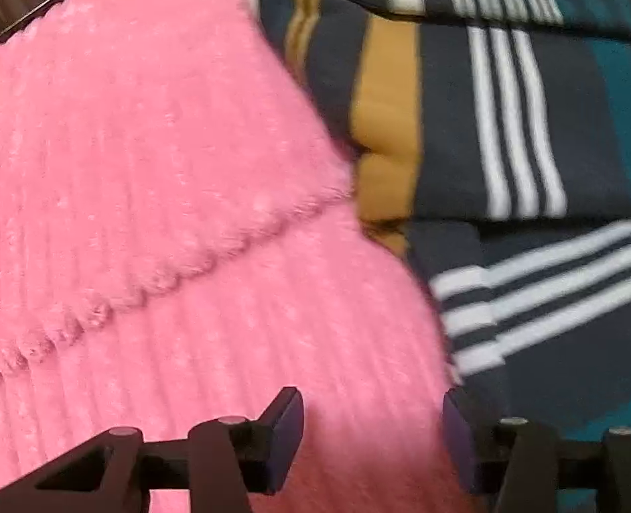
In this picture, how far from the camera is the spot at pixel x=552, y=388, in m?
Estimated at 0.184 metres.

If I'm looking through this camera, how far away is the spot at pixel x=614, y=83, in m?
Maybe 0.238 metres.

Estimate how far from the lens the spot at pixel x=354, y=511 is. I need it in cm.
Estimated at 17.7 centimetres.

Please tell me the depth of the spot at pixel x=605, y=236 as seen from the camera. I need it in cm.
Looks like 20.9 centimetres.

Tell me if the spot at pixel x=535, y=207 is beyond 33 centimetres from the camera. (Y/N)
N

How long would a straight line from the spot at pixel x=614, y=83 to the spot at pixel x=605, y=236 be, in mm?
About 102 millimetres, straight-line.

